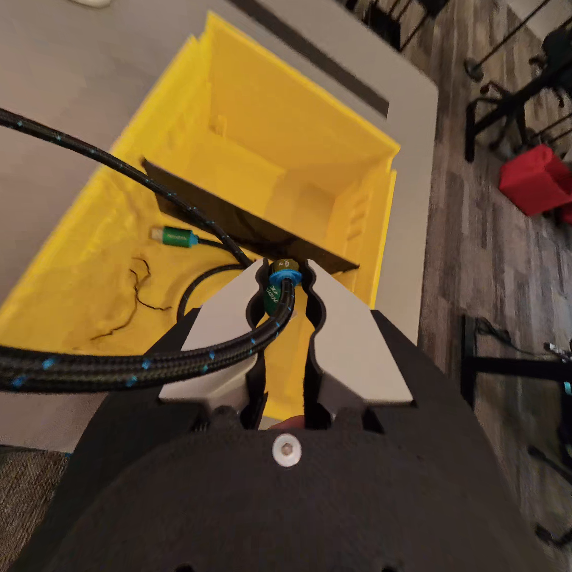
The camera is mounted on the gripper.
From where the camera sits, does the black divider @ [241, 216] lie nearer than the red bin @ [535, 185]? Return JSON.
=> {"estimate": true}
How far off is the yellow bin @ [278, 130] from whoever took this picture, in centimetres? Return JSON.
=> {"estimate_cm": 28.2}
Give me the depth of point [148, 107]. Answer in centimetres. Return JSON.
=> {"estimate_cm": 16.4}
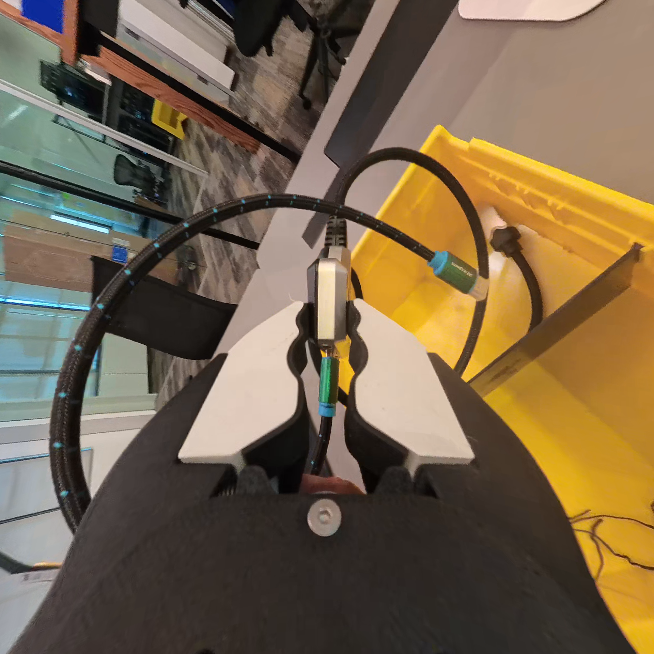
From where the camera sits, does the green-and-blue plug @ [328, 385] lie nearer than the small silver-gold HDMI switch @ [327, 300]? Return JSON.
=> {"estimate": false}
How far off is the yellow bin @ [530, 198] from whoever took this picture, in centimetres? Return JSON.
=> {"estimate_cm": 18.3}
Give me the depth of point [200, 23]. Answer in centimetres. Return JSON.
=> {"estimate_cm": 290.1}
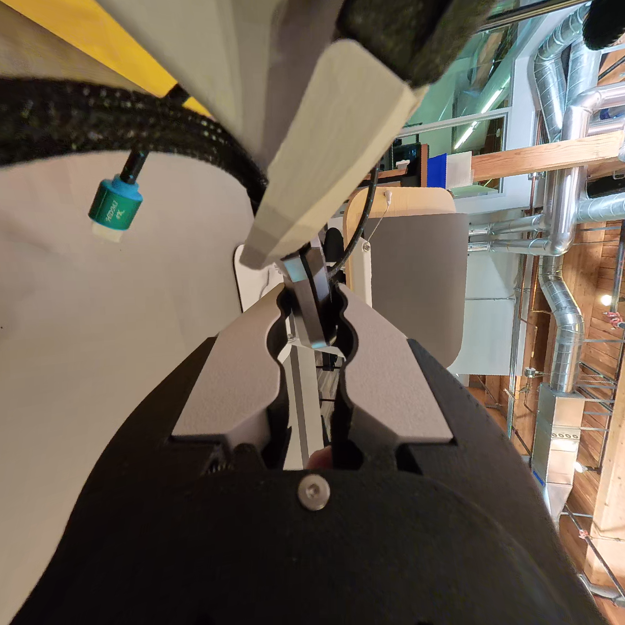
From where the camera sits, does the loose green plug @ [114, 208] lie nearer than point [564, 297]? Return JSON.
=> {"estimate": true}
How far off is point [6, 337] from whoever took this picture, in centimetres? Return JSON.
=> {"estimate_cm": 14.3}
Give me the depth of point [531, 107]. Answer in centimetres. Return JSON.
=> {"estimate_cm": 306.8}
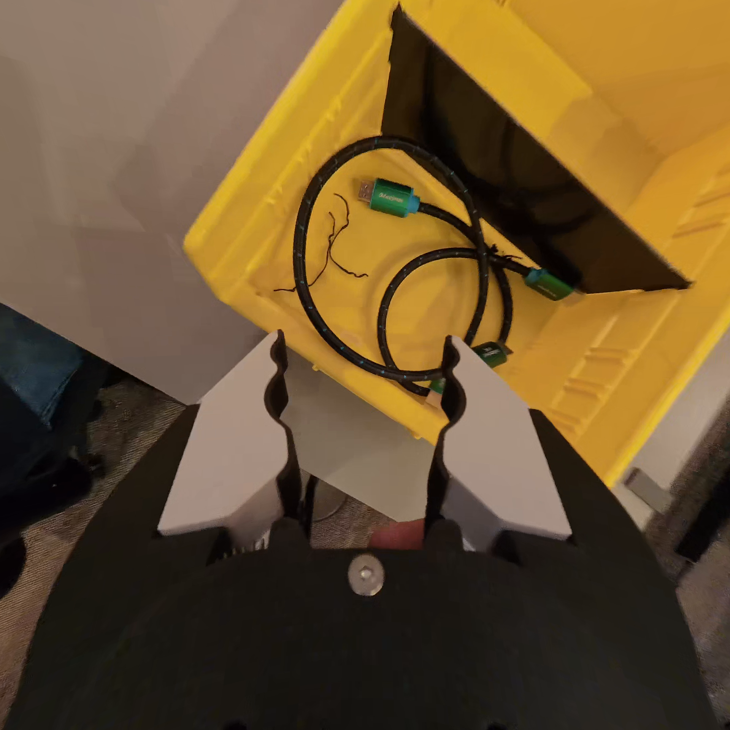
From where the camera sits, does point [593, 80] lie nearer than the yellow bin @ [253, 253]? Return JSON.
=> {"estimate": false}
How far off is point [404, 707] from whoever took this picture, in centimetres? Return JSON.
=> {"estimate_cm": 3.8}
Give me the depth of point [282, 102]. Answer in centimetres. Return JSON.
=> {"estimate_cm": 11.4}
